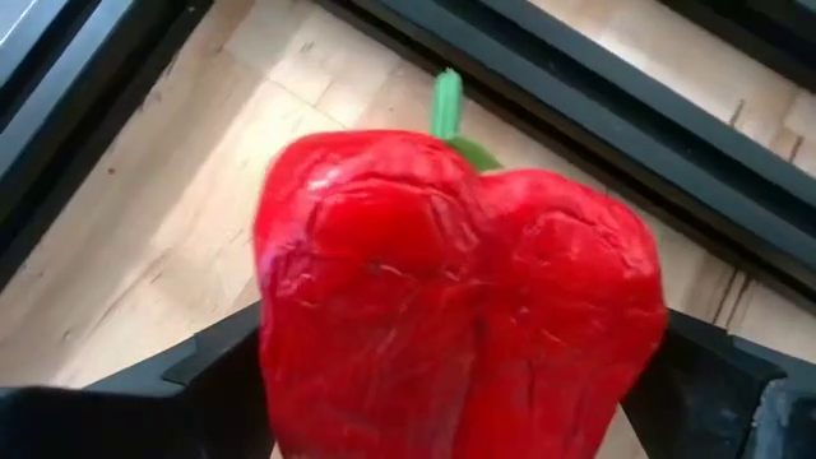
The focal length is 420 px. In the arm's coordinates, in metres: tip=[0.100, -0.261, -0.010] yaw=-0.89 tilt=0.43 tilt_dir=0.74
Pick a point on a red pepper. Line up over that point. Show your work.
Red pepper: at (453, 300)
Spot straight below the gripper: (456, 302)
Offset right in the image ~ -0.004 m
Offset up in the image ~ 0.005 m
Image right, in the arm's axes = (cos(yaw), sin(yaw)) = (cos(-0.89), sin(-0.89)) = (0.629, -0.777)
Image up, in the arm's axes = (-sin(yaw), cos(yaw)) = (0.777, 0.629)
Move = offset right * image right + offset up * image up = -0.004 * (0.629, -0.777) + 0.005 * (0.777, 0.629) = (0.001, 0.006) m
Goal = tip + move = (0.100, -0.261) + (0.001, 0.006) = (0.101, -0.255) m
Distance to move = sqrt(0.001**2 + 0.006**2) = 0.006 m
Already lined up (within 0.02 m)? 0.006 < 0.02, so yes
